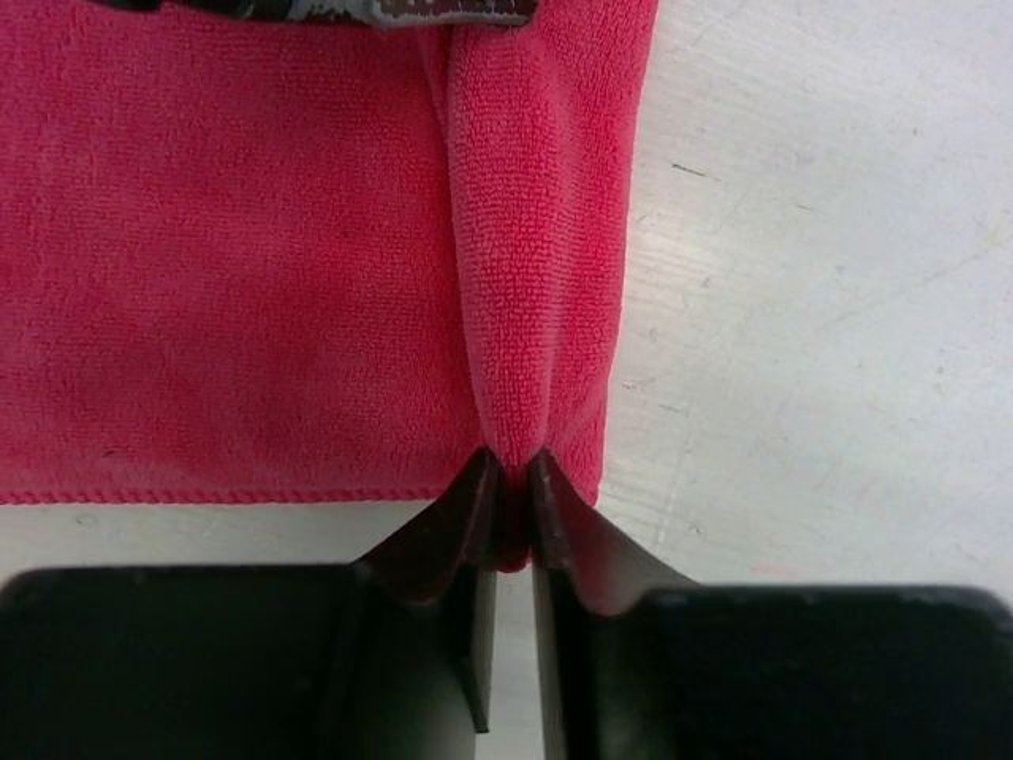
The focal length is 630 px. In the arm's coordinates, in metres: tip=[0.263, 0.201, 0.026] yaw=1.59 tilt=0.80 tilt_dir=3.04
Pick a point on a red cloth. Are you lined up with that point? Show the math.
Red cloth: at (311, 262)
Where the gripper would land, going straight down: (513, 464)
Offset right in the picture ~ -0.048 m
Offset up in the picture ~ 0.049 m
Picture right, in the arm's axes = (cos(yaw), sin(yaw)) = (cos(1.59), sin(1.59)) = (-0.019, 1.000)
Picture up, in the arm's axes = (-sin(yaw), cos(yaw)) = (-1.000, -0.019)
Move = offset right * picture right + offset up * picture up = -0.048 * (-0.019, 1.000) + 0.049 * (-1.000, -0.019) = (-0.048, -0.049) m
Target = tip + move = (0.263, 0.201) + (-0.048, -0.049) = (0.215, 0.152) m
Distance to move = sqrt((-0.048)**2 + (-0.049)**2) = 0.069 m
Lined up (within 0.02 m)? 0.069 >= 0.02, so no
